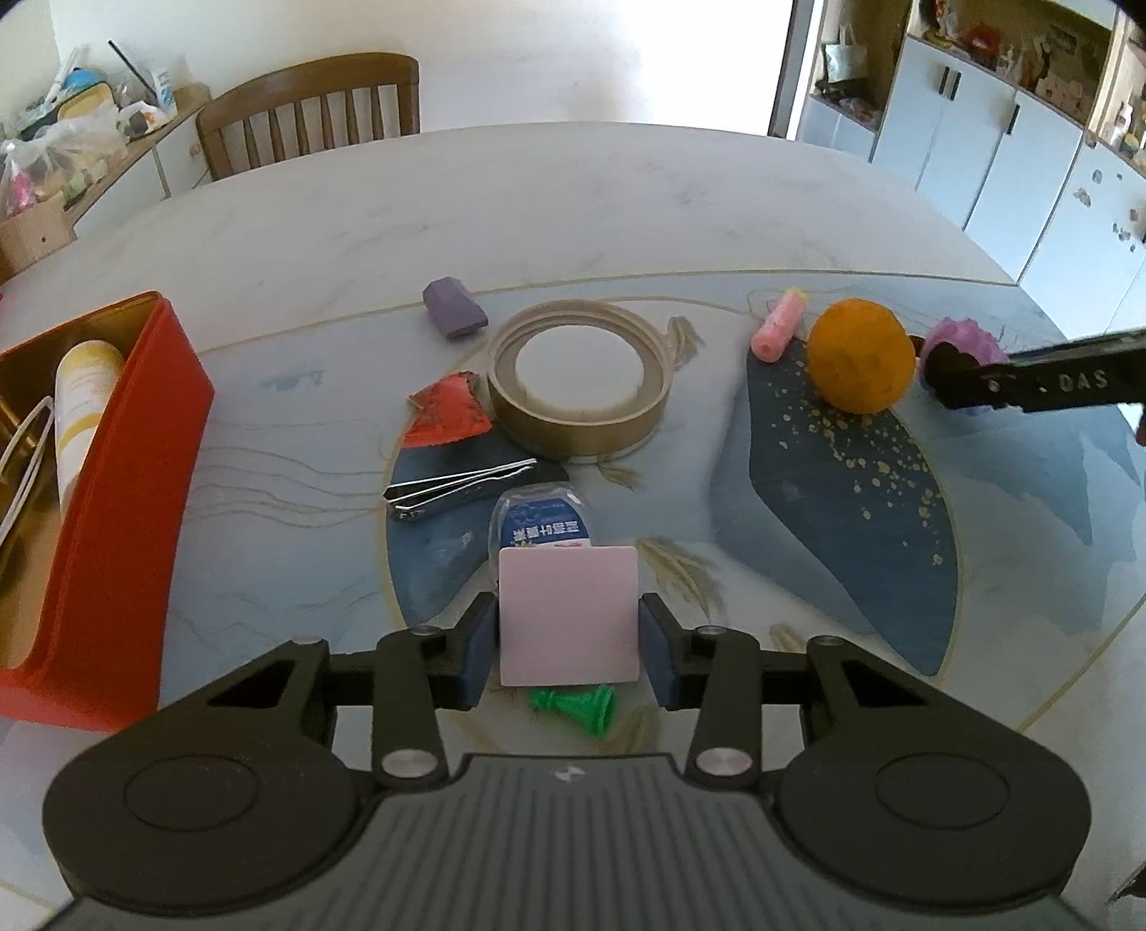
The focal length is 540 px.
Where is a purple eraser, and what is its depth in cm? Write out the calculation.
Pixel: (453, 309)
Endpoints: (433, 325), (471, 294)
Apparent size = sqrt((471 - 433)^2 + (325 - 294)^2) = 49 px
Real size: about 2.4 cm
Depth = focal length * real size / apparent size = 540 * 2.4 / 49 = 26.4 cm
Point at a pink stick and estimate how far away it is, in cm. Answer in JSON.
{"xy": [778, 334], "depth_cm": 24.9}
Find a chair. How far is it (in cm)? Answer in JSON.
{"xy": [309, 108], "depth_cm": 77.5}
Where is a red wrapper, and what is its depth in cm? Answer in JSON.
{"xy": [445, 412], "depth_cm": 19.6}
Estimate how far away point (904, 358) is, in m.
0.200
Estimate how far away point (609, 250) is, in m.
0.305
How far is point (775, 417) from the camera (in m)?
0.230
